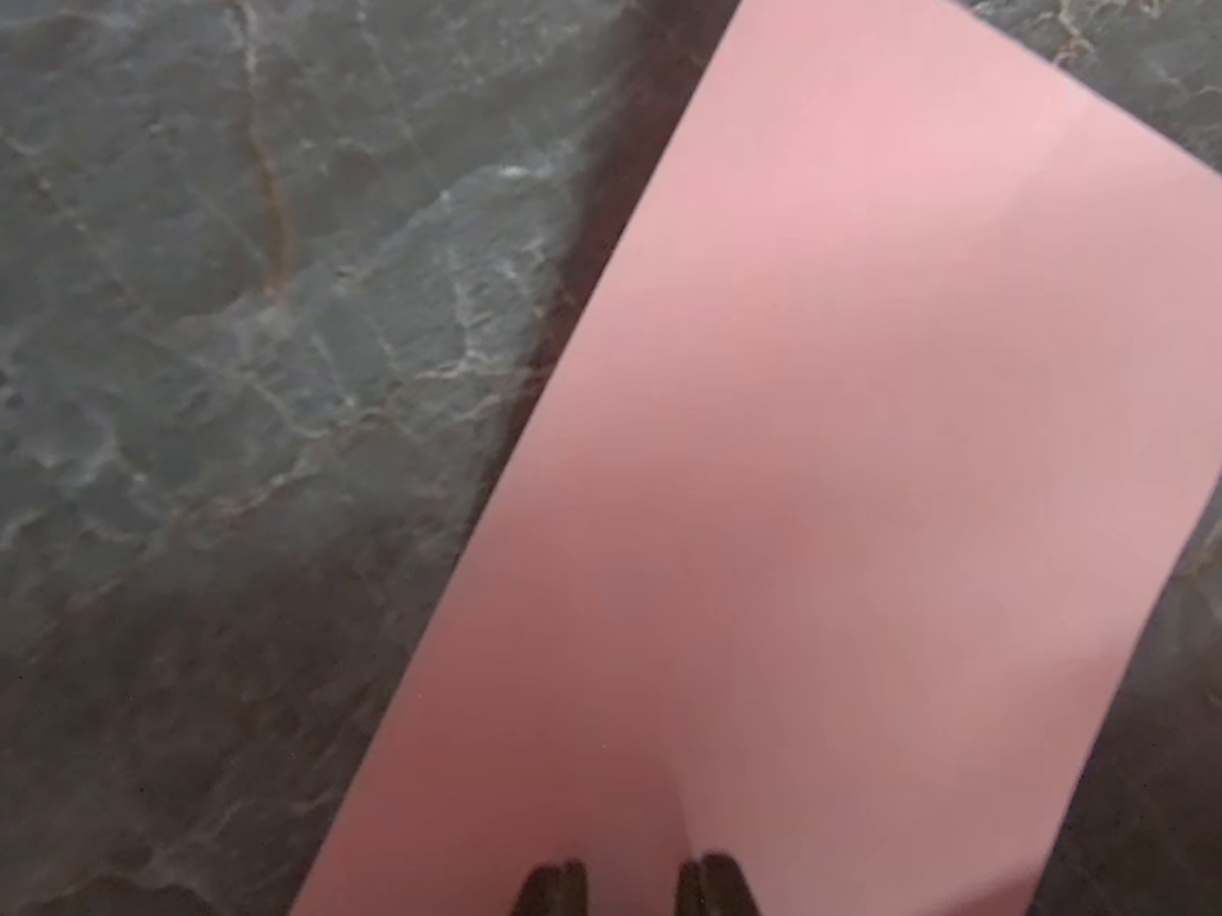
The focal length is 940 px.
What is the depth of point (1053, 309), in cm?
12.0
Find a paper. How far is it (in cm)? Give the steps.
Pixel: (861, 476)
Opposite edges: (463, 558), (1045, 855)
Span in pixels = √((1045 − 463)² + (855 − 558)²) = 653 px
Real span ≈ 7.7 cm
Distance from the camera = focal length × real span / span in pixels = 940 × 7.7 / 653 = 11.1 cm
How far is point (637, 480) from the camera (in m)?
0.11
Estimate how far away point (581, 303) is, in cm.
10.7
